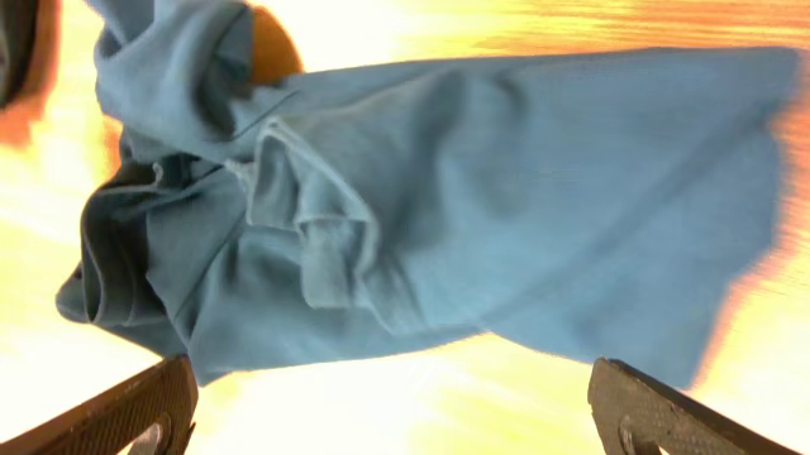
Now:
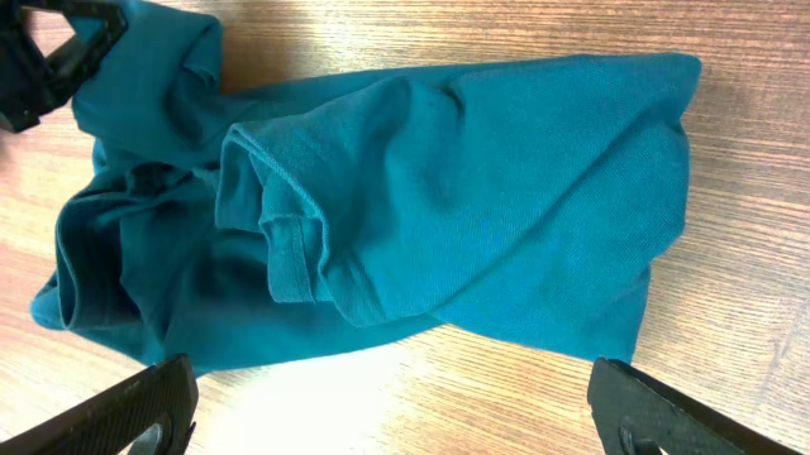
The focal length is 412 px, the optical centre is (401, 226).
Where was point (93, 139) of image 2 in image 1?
[119, 123]
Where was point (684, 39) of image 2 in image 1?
[777, 30]
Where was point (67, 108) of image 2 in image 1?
[91, 88]
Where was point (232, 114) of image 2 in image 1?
[267, 105]
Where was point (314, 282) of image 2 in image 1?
[352, 286]
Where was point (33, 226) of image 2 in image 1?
[57, 214]
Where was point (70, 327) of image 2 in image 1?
[95, 322]
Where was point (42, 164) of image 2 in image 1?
[66, 151]
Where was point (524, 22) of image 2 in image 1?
[590, 8]
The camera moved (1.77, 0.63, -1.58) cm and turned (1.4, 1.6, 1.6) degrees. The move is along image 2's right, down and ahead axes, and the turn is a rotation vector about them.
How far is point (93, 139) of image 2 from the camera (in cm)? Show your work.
Same point in image 1: (119, 123)
Lens distortion: small
Without the rotation = (119, 123) rotated by (-1.4, -1.6, -1.6) degrees = (101, 140)
Shift in x = 101 - 93 = 8 px, too small to triangulate
Depth ≈ 34.7 cm
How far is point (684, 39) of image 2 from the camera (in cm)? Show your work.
Same point in image 1: (777, 30)
Lens distortion: small
Without the rotation = (777, 30) rotated by (-1.4, -1.6, -1.6) degrees = (747, 37)
Shift in x = 747 - 684 = 63 px
Pixels from centre = 747 - 401 = 346 px
Depth = (focal length · move right - pixels from centre · move ahead) / shift = (412 · 1.77 - 346 · (-1.58)) / 63 = (729.24 - (-546.68)) / 63 = 1275.92 / 63 = 20.3 cm
